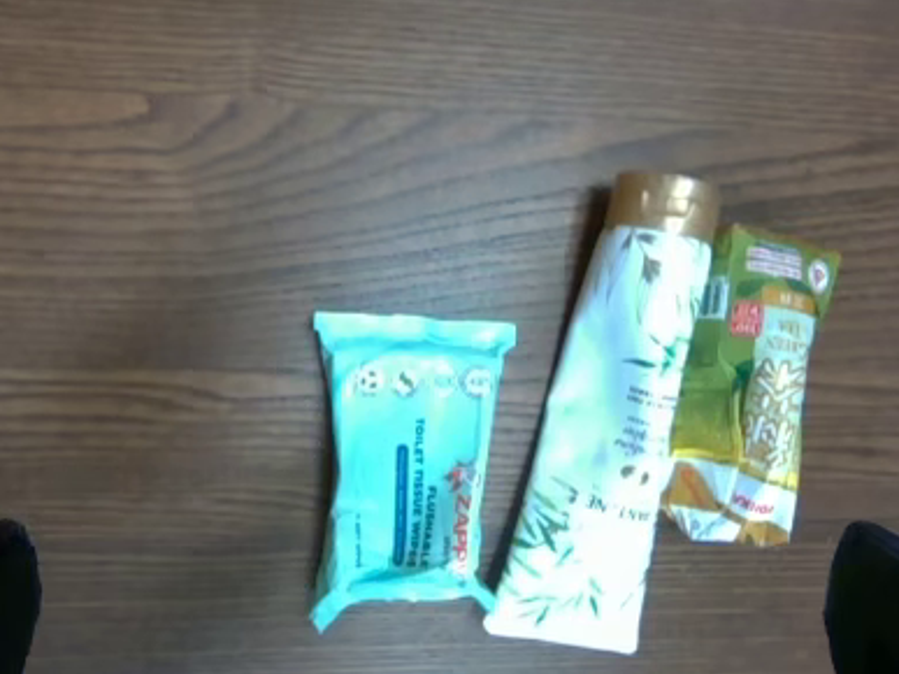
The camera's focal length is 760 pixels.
Report the distance the packet at (412, 368) lies ahead of the fingertips along the gripper's heading. No need to be exact.
Answer: Depth-wise, along the approach, the packet at (412, 368) lies in front of the fingers by 202 mm.
How far sideways must you move the gripper to be aligned with the packet at (412, 368)? No need to be exact.
Answer: Seen from the wrist camera, the packet at (412, 368) is offset from the fingertips by 3 mm to the left.
